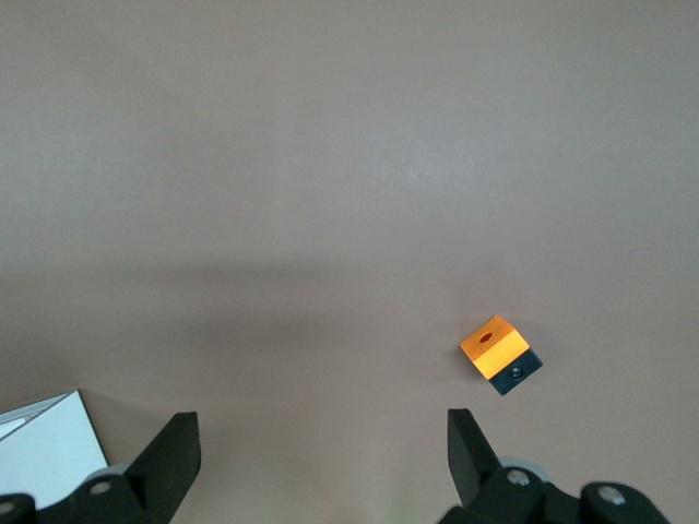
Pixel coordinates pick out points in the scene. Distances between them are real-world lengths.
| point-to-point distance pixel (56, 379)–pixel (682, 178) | 96.5 cm. |
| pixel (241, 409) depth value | 64.5 cm. |
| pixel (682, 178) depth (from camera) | 58.9 cm. |
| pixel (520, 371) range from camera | 55.7 cm. |
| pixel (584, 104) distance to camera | 57.6 cm. |
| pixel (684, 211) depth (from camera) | 59.5 cm. |
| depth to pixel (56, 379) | 63.9 cm. |
